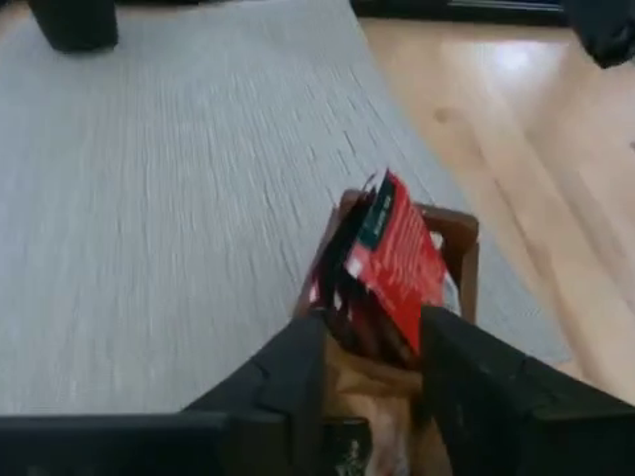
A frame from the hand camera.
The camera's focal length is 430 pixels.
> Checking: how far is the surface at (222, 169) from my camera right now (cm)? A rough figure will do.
32 centimeters
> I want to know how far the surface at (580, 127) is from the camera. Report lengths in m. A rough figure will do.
0.38 meters
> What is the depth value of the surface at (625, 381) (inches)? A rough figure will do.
8 inches
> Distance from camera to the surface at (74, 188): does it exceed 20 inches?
No
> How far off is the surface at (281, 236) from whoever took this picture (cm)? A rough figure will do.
27 centimeters
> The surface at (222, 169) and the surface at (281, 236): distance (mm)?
79 millimeters
